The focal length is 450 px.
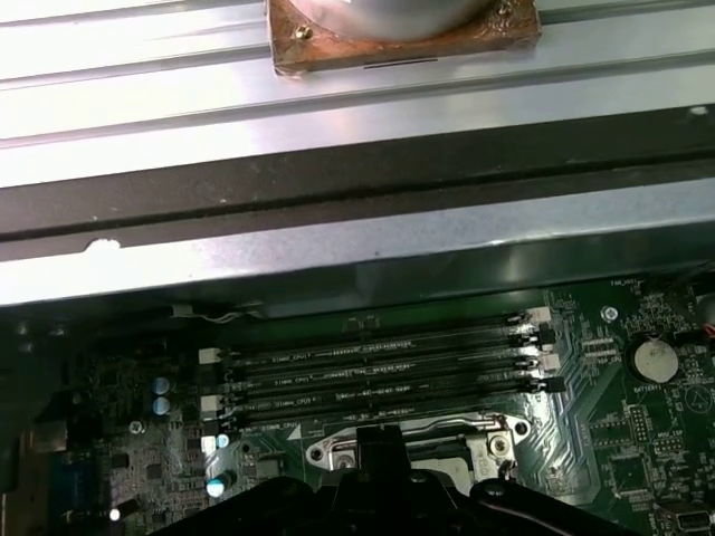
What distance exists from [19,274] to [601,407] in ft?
0.73

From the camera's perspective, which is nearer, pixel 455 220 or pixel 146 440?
pixel 455 220

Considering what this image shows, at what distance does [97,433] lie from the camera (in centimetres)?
20.1

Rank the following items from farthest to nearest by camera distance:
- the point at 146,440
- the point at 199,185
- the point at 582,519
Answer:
1. the point at 146,440
2. the point at 582,519
3. the point at 199,185

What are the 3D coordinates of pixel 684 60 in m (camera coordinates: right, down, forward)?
(0.195, -0.126, 0.260)

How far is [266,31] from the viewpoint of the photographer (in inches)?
10.41

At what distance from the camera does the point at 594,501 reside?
19.6 cm

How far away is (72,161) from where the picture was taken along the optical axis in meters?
0.25

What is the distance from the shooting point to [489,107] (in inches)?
10.15

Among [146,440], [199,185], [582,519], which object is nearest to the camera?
[199,185]

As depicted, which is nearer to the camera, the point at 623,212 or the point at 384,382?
the point at 623,212

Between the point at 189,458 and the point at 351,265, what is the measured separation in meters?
0.18

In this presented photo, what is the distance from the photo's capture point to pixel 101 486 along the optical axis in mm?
200

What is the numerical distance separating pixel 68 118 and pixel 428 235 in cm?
27.1

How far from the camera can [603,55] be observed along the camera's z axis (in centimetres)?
26.2

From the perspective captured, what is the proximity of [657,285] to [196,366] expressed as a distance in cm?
22.6

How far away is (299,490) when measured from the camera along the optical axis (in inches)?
4.11

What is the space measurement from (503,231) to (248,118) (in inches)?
8.76

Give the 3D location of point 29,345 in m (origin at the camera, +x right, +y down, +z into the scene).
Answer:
(-0.112, 0.025, 0.151)

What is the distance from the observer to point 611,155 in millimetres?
67

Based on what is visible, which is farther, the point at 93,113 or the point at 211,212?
the point at 93,113

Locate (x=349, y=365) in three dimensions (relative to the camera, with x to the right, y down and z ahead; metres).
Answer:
(-0.003, 0.043, 0.207)
